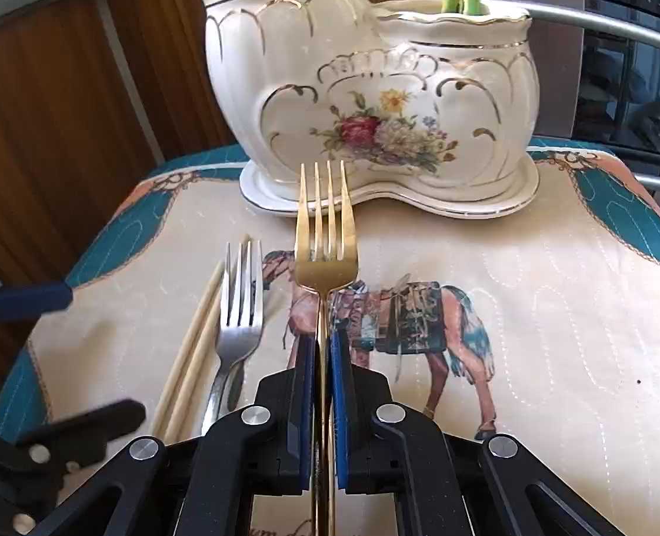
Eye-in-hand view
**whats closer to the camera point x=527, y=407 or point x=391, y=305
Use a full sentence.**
Looking at point x=527, y=407 and point x=391, y=305, the camera sits closer to point x=527, y=407.

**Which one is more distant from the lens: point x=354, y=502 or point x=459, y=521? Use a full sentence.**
Between point x=459, y=521 and point x=354, y=502, the one that lies farther from the camera is point x=354, y=502.

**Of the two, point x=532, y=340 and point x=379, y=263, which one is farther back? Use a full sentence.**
For point x=532, y=340 versus point x=379, y=263, the deeper object is point x=379, y=263.

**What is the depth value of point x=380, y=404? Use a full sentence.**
The distance between the lens and point x=380, y=404 is 3.4 in.

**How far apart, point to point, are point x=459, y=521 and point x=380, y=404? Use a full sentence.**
A string stretched from point x=459, y=521 to point x=380, y=404 would measure 1.6 in.

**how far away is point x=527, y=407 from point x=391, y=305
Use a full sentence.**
The estimated distance from point x=527, y=407 to point x=391, y=305 is 3.1 in.

